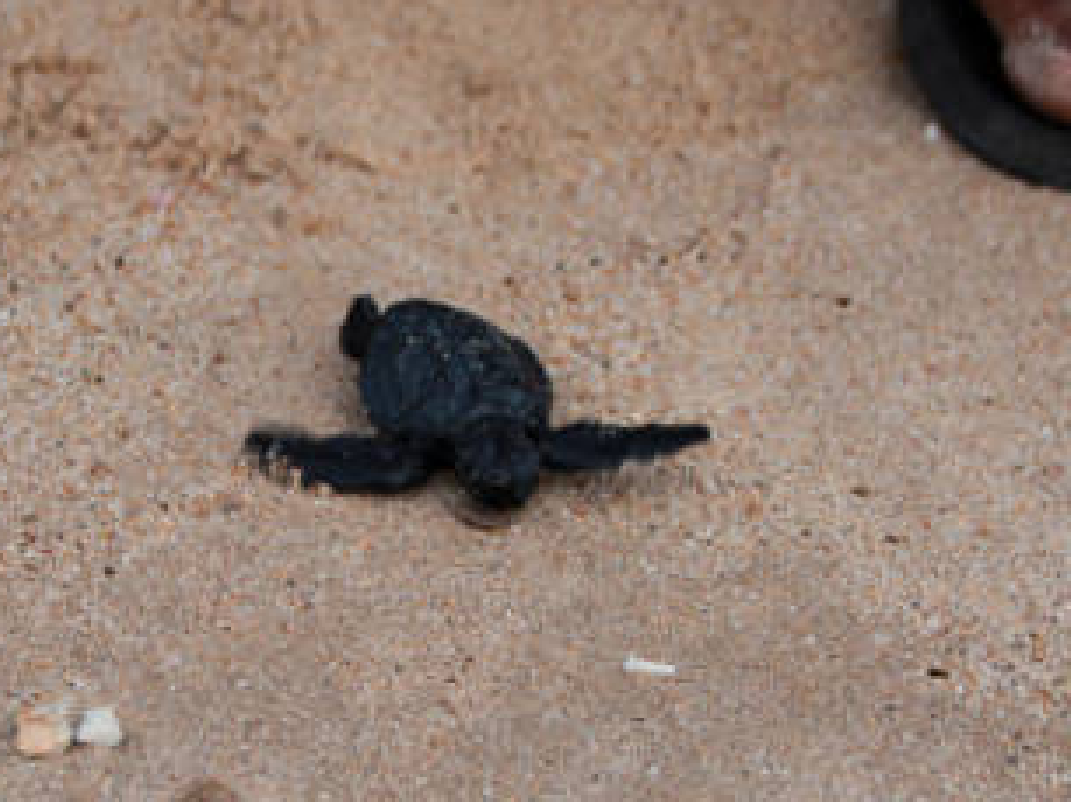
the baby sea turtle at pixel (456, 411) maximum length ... 89 millimetres.
